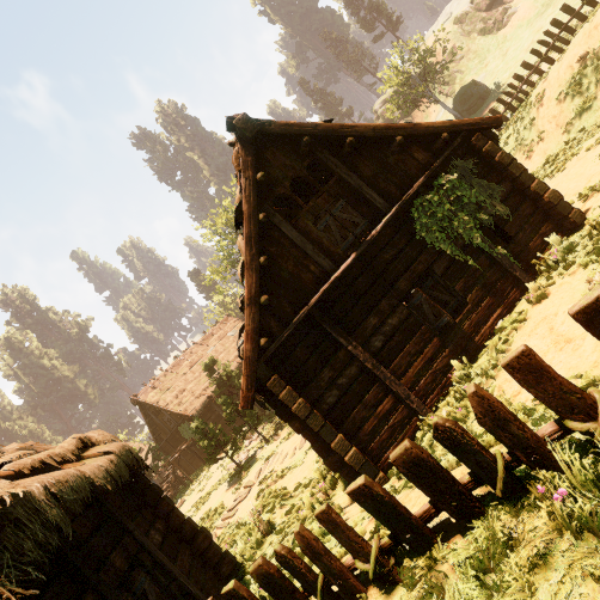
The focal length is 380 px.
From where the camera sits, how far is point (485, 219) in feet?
30.1

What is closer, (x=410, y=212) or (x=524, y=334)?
(x=524, y=334)

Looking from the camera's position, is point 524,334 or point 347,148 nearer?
point 524,334

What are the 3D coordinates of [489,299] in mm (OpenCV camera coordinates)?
(4487, -55, 9061)

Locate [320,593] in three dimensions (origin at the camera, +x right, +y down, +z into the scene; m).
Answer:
(0.23, 3.07, 4.31)

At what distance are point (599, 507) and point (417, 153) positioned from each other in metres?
8.88

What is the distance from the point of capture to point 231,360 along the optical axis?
33.6 metres

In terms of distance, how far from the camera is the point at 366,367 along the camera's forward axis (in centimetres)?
873

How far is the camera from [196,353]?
3571 centimetres

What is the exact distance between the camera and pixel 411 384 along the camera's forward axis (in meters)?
8.75

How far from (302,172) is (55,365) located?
3474 inches

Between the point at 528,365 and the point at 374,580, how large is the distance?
264 centimetres

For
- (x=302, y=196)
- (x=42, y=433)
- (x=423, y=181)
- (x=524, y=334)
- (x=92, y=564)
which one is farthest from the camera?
(x=42, y=433)

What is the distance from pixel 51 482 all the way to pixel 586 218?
11.8 meters

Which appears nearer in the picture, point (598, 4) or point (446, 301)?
point (446, 301)

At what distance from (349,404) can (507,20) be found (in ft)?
166

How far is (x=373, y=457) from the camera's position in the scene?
854 centimetres

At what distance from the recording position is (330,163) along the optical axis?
9316 mm

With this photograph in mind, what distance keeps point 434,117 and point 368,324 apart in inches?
1931

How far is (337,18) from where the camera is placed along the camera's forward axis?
72616 millimetres

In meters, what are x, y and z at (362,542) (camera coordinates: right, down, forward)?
(0.62, 2.35, 3.96)

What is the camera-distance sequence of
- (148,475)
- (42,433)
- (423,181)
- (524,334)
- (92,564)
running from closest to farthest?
(92,564)
(524,334)
(423,181)
(148,475)
(42,433)

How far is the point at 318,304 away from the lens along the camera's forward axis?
28.7 feet
